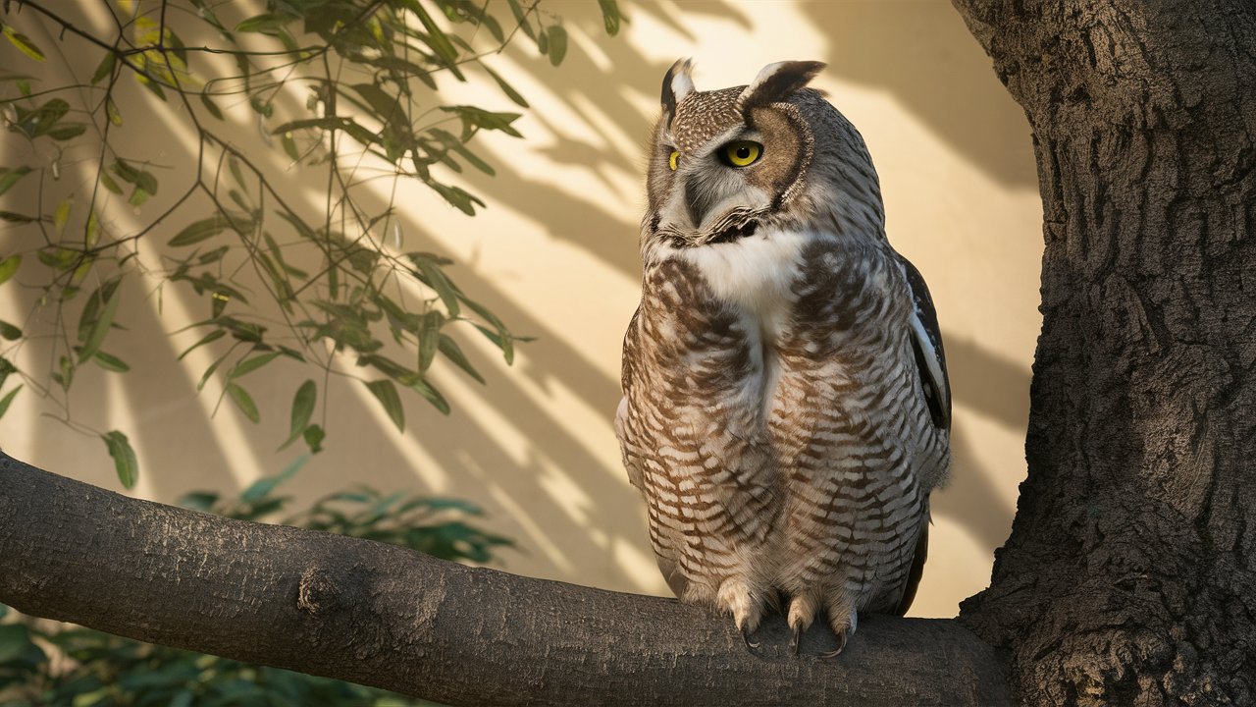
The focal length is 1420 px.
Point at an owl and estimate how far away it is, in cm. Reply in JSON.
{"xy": [781, 362], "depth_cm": 111.8}
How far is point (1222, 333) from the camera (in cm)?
110.5
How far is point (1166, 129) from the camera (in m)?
1.111
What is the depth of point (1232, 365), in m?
1.100
